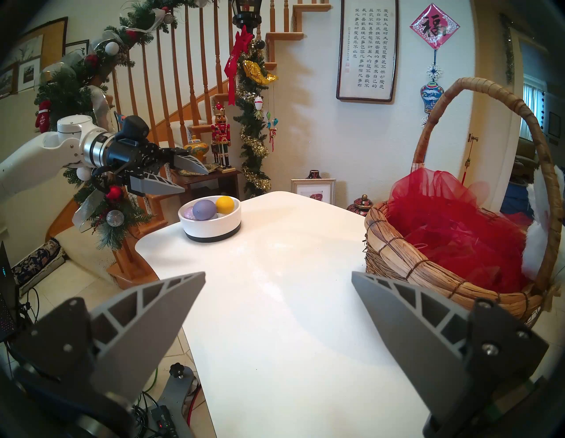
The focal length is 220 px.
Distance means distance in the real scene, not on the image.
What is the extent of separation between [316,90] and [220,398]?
1.612 m

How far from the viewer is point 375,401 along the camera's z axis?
0.177m

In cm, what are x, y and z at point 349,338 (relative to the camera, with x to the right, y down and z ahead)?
(8.5, 14.6, 24.4)

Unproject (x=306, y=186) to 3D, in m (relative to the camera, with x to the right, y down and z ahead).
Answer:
(0.201, -0.218, 1.528)

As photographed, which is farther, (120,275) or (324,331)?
(120,275)

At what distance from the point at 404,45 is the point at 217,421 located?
1.685 meters

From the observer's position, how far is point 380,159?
4.590 ft

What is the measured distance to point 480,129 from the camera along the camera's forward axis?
1.322 m

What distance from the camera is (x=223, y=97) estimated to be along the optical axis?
4.319 ft

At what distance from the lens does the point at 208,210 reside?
413 millimetres

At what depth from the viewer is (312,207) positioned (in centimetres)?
58.4

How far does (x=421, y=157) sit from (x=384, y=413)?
316mm

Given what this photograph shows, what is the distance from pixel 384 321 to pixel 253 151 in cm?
134.9

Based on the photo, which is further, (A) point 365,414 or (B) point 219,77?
(B) point 219,77

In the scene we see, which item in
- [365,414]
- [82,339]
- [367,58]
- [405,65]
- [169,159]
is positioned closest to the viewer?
[82,339]

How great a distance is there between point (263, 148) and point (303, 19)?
0.900 m

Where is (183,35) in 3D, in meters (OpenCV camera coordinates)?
(-0.583, -1.115, 1.121)

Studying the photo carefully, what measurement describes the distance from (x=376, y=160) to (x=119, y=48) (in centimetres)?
162.1

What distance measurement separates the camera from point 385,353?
222 mm

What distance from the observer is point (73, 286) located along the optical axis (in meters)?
1.294

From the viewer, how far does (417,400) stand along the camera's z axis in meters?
0.169

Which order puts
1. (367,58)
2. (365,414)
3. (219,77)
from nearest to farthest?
(365,414) → (367,58) → (219,77)

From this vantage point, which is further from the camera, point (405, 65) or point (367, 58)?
point (367, 58)
